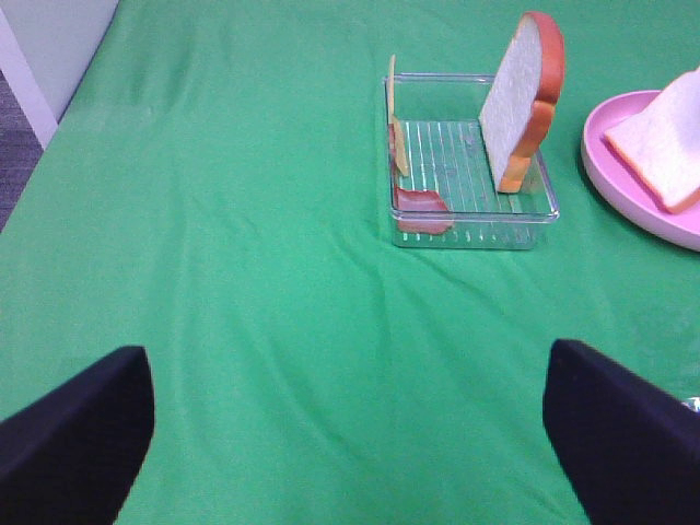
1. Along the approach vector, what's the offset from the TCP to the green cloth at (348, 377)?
approx. 22.3 cm
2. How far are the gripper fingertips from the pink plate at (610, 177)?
approx. 44.1 cm
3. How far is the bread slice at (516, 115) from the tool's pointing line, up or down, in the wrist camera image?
0.6 cm up
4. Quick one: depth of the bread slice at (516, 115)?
approx. 46.5 cm
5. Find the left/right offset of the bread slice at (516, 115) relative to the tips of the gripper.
15.0 cm right
